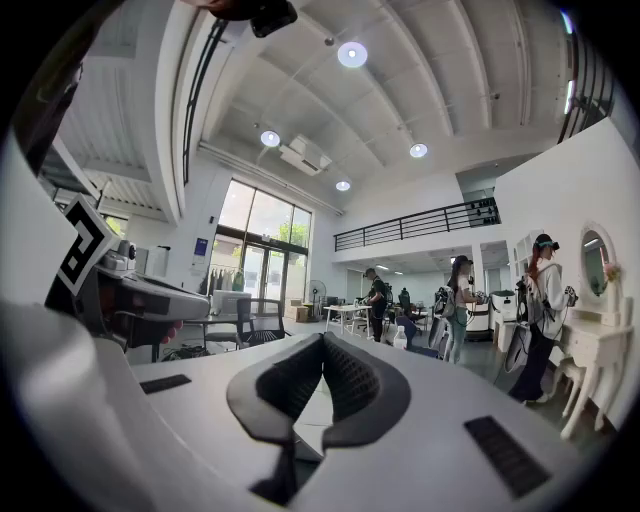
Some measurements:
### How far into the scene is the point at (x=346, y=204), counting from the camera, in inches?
282.5

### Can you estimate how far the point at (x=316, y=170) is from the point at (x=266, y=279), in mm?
4159

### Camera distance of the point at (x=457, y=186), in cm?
381.5

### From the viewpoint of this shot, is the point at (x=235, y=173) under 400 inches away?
Yep.

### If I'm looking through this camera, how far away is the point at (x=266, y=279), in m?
5.190

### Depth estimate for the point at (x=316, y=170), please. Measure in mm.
4692

